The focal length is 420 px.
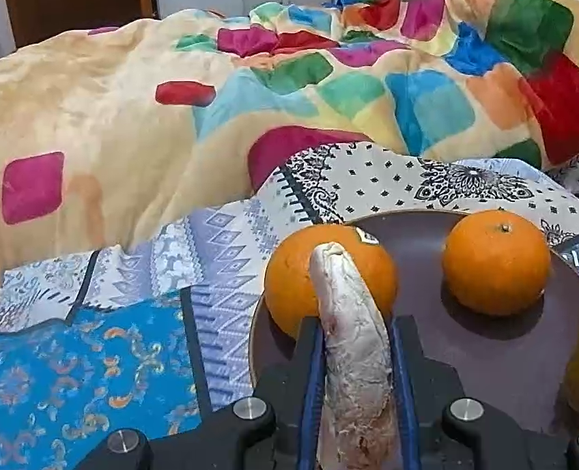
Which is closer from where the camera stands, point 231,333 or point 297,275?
point 297,275

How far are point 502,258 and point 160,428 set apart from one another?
200mm

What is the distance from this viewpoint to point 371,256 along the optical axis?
0.197m

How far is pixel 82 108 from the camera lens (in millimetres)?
515

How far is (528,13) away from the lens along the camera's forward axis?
1.743 ft

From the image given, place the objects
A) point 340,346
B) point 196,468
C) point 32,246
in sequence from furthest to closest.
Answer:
point 32,246 → point 340,346 → point 196,468

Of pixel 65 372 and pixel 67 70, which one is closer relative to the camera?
pixel 65 372

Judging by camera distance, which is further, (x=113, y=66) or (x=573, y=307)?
(x=113, y=66)

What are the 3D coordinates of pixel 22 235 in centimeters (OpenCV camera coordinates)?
(-30.5, 0.3, 40.5)

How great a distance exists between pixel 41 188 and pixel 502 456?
1.610 feet

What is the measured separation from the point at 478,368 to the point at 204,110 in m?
0.433

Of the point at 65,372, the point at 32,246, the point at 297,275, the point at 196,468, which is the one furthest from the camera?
the point at 32,246

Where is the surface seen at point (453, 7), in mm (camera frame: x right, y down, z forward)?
(289, -426, 655)

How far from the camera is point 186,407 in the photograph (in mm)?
206

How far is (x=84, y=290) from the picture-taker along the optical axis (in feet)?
1.142

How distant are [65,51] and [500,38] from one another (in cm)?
79.4

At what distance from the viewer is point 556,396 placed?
17.0 centimetres

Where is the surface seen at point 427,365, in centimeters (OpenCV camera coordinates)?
(3.1, 3.1, 9.1)

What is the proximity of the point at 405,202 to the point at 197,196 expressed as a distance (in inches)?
7.71

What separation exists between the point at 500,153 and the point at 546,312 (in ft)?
1.080

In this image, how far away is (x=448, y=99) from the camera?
1.667 ft

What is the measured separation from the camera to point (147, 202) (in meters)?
0.421

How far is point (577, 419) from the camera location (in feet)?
0.513
